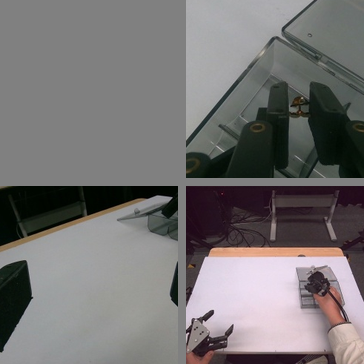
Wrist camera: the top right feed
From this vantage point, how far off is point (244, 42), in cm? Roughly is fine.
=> Around 16 centimetres.
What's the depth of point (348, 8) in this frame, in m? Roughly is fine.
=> Somewhere near 0.17 metres.
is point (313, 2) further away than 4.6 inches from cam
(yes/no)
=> yes
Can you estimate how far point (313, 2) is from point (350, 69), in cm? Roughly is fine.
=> Straight line: 7 centimetres.
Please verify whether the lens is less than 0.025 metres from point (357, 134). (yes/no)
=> no
